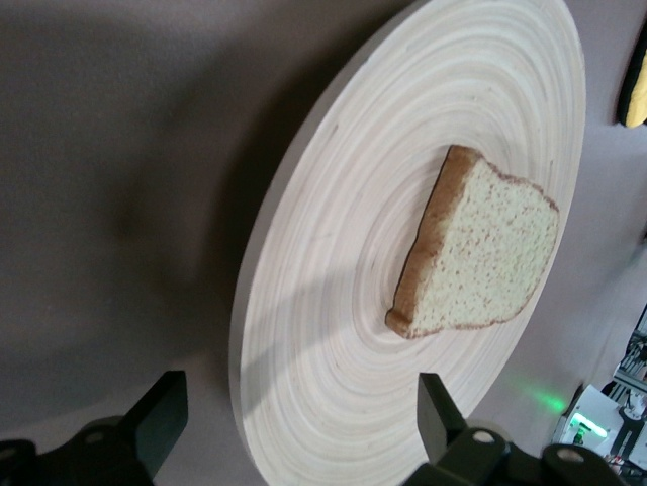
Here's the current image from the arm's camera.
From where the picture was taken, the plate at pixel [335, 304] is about 7.9 in away.
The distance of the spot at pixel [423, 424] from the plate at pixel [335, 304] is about 3.0 in.
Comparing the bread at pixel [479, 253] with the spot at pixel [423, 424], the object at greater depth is the bread at pixel [479, 253].
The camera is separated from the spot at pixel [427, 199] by 9.1 in.
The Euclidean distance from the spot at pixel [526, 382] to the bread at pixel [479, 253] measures 18.6 in.
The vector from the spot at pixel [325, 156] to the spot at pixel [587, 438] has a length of 47.2 in.
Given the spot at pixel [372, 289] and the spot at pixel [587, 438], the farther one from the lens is the spot at pixel [587, 438].
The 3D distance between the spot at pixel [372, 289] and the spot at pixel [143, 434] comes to 5.5 in.
